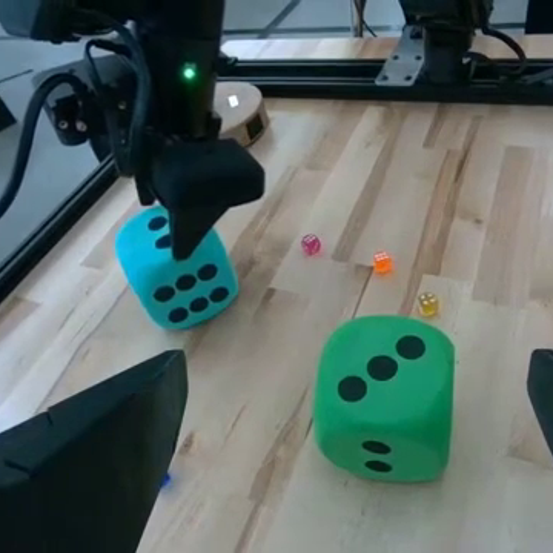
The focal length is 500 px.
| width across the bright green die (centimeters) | 7.5 |
